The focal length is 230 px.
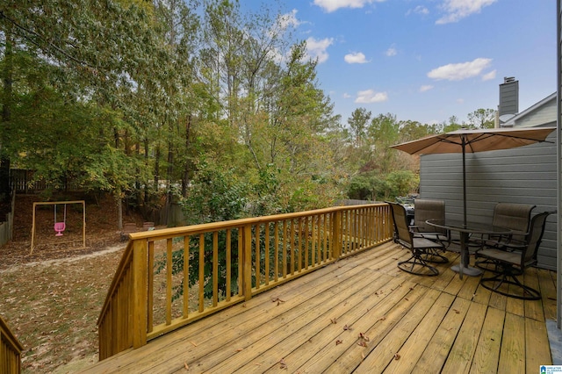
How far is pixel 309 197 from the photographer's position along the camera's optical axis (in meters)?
5.38

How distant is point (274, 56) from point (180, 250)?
30.1 feet

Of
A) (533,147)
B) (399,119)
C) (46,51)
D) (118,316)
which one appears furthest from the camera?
(399,119)

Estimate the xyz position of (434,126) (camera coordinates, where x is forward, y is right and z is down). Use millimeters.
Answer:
(21891, 14423, -5662)

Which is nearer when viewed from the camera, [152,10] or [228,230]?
[228,230]

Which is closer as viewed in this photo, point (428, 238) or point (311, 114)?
point (428, 238)

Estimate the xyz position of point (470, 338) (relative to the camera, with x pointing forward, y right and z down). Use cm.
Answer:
(193, 157, 126)

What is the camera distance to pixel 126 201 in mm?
12125

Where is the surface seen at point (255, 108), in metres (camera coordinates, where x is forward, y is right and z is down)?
(9.03, -0.97, -3.05)

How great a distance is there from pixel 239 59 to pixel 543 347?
428 inches

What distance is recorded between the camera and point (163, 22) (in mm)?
9906

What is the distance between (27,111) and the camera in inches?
289

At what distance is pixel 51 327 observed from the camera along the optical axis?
3836 mm

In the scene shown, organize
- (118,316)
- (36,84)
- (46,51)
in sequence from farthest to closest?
1. (36,84)
2. (46,51)
3. (118,316)

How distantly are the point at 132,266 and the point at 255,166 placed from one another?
7509 millimetres

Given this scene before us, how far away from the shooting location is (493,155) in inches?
164

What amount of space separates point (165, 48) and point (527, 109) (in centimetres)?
995

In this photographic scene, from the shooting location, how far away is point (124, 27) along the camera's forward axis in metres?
5.52

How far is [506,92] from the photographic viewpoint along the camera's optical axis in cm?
657

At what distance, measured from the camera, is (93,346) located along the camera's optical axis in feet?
11.5

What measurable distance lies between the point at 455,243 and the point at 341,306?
10.3 ft

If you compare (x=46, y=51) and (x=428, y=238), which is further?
(x=46, y=51)

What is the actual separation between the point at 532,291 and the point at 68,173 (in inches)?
546
